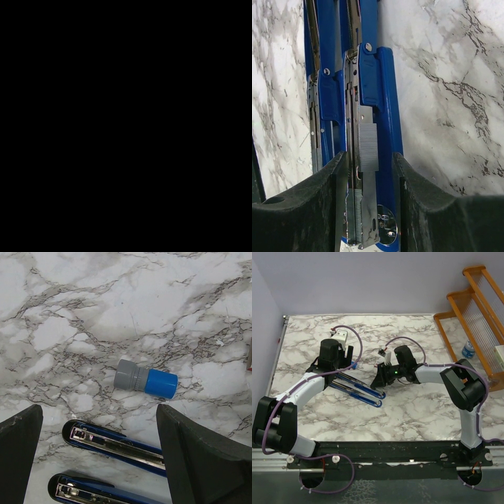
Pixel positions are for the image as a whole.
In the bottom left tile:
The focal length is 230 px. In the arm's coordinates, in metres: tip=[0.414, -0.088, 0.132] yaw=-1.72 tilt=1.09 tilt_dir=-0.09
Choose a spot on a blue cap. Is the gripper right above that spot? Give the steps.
Blue cap: at (146, 379)
Where the gripper would land: (116, 418)
Offset right in the image ~ 0.035 m
Offset up in the image ~ 0.039 m
Image right, in the arm's axes = (cos(yaw), sin(yaw)) = (cos(-1.72), sin(-1.72)) = (-0.149, -0.989)
Image up, in the arm's axes = (-sin(yaw), cos(yaw)) = (0.989, -0.149)
Move = offset right * image right + offset up * image up = 0.035 * (-0.149, -0.989) + 0.039 * (0.989, -0.149) = (0.033, -0.040) m
Goal = tip + move = (0.414, -0.088) + (0.033, -0.040) = (0.447, -0.128) m
Distance to move = sqrt(0.033**2 + (-0.040)**2) = 0.052 m
Lined up (within 0.02 m)? 0.052 >= 0.02, so no
